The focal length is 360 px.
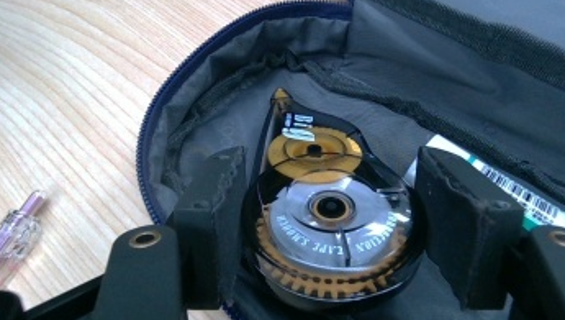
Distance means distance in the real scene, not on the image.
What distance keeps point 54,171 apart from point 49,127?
0.092ft

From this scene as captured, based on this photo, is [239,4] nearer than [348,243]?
No

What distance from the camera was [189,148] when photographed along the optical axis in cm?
14.5

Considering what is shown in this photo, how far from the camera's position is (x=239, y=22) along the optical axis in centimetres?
14.3

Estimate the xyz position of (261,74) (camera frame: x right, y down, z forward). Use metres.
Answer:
(-0.010, -0.041, 0.171)

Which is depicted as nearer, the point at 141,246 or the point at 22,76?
the point at 141,246

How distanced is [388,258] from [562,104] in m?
0.089

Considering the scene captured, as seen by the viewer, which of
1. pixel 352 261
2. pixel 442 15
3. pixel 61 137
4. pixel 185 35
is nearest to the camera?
pixel 352 261

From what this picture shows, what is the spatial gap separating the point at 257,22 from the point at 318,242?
10.0 centimetres

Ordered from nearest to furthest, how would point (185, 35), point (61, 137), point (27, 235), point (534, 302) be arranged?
point (534, 302)
point (27, 235)
point (61, 137)
point (185, 35)

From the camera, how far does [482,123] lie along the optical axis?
141 millimetres

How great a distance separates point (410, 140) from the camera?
0.149 meters

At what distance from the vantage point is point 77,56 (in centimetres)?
21.0

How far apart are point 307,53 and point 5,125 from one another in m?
0.163

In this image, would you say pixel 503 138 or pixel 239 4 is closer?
pixel 503 138

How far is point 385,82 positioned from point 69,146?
0.515ft

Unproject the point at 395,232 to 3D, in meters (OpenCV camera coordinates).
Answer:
(0.029, 0.018, 0.089)

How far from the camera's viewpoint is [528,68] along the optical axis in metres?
0.118

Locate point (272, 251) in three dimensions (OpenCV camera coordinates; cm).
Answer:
(-0.2, 2.3, 9.0)

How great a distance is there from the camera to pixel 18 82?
0.207 m

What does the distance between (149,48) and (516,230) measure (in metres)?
0.199

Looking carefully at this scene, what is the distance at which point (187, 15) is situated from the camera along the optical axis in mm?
213

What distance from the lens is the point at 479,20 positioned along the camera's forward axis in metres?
0.121
